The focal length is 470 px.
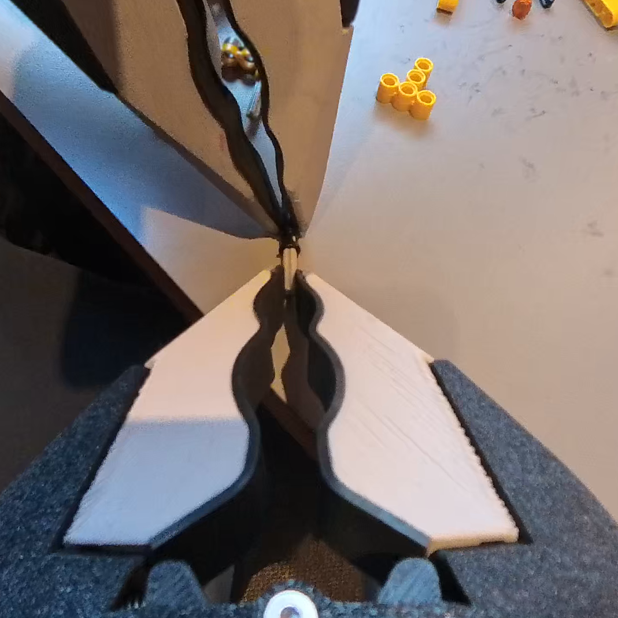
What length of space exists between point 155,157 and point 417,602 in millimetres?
162

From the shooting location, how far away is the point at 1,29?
0.613 ft

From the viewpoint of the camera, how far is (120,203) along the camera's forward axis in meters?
0.161

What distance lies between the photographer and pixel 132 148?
0.171m

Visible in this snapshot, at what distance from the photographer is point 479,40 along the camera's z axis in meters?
0.214

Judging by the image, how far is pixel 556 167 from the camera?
18.9cm

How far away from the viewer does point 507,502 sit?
0.069m

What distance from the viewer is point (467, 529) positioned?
0.213 ft

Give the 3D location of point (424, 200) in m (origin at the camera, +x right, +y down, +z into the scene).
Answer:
(0.042, -0.040, 0.176)

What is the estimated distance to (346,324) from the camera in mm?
109

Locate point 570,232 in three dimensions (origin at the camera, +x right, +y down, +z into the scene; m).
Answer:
(0.097, -0.028, 0.177)

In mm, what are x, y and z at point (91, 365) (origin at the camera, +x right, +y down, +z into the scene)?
(-113, 30, 236)

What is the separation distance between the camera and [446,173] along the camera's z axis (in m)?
0.182
